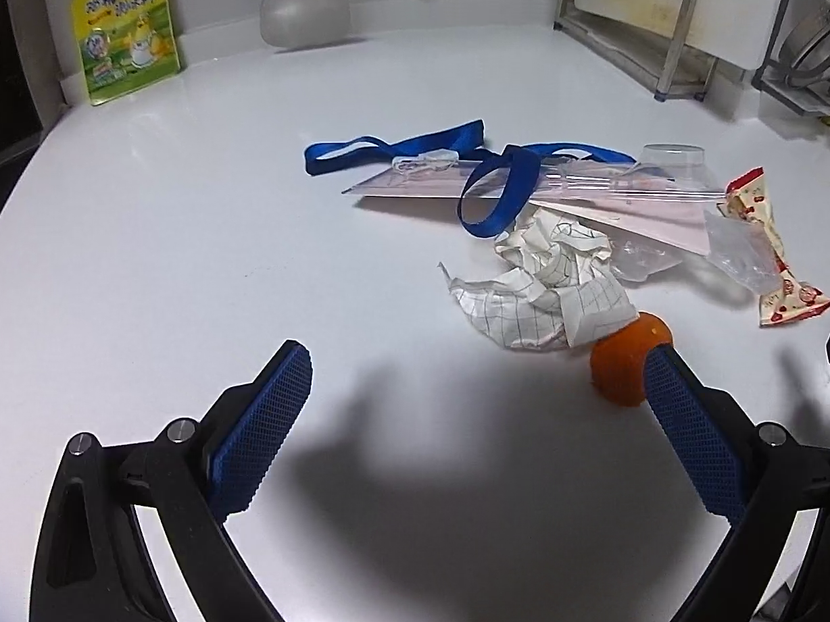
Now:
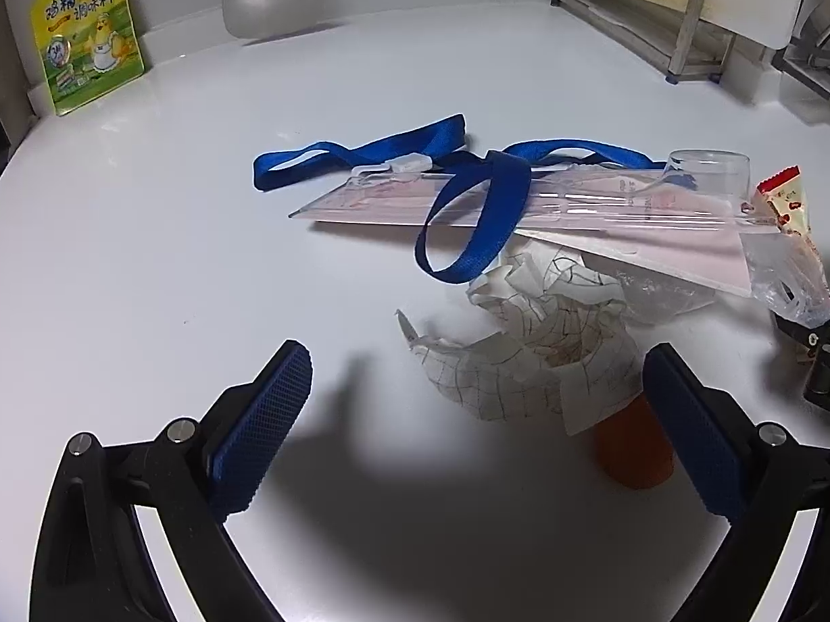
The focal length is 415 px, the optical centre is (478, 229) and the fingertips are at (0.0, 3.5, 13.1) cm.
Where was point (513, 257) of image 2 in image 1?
[526, 223]
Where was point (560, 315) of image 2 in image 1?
[562, 259]
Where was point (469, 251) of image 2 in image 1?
[495, 213]
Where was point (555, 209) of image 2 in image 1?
[558, 186]
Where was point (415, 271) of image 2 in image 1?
[447, 241]
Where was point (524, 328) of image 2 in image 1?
[535, 267]
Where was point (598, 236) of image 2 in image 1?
[591, 207]
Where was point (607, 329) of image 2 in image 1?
[598, 271]
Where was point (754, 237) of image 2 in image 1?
[717, 218]
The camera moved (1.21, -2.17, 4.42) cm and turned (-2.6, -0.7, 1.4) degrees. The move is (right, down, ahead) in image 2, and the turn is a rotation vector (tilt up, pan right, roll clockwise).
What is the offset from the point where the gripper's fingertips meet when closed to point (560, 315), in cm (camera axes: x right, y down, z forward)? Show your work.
Match in image 1: (562, 259)
Lens distortion: small
Without the rotation = (562, 259) rotated by (2.6, 0.7, -1.4) degrees = (568, 238)
Shift in y = 238 - 315 = -77 px
Pixels from centre = 238 - 229 = 9 px
Depth = (focal length · move down - pixels from centre · move ahead) / shift = (415 · (-2.17) - 9 · 4.42) / (-77) = (-900.55 - 39.78) / (-77) = -940.33 / (-77) = 12.2 cm
Right of the camera = (x - centre x) · depth / focal length = (560 - 478) · 12.2 / 415 = 2.4 cm
Down from the camera = (y - centre y) · depth / focal length = (315 - 229) · 12.2 / 415 = 2.5 cm
From the fingertips = (right, down, depth) - fingertips = (2.4, 2.5, 12.2) - (0.0, 3.5, 13.1) = (2.4, -1.0, -0.9) cm
If I closed now, would that point be between the fingertips? maybe
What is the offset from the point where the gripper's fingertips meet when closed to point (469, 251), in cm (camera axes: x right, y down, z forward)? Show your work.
Match in image 1: (495, 213)
Lens distortion: small
Without the rotation = (495, 213) rotated by (2.6, 0.7, -1.4) degrees = (500, 194)
Shift in y = 194 - 251 = -57 px
Pixels from centre = 194 - 229 = -35 px
Depth = (focal length · move down - pixels from centre · move ahead) / shift = (415 · (-2.17) - (-35) · 4.42) / (-57) = (-900.55 - (-154.7)) / (-57) = -745.85 / (-57) = 13.1 cm
Right of the camera = (x - centre x) · depth / focal length = (469 - 478) · 13.1 / 415 = -0.3 cm
Down from the camera = (y - centre y) · depth / focal length = (251 - 229) · 13.1 / 415 = 0.7 cm
From the fingertips = (right, down, depth) - fingertips = (-0.3, 0.7, 13.1) - (0.0, 3.5, 13.1) = (-0.3, -2.8, 0.0) cm
If I closed now, would that point be between the fingertips? no
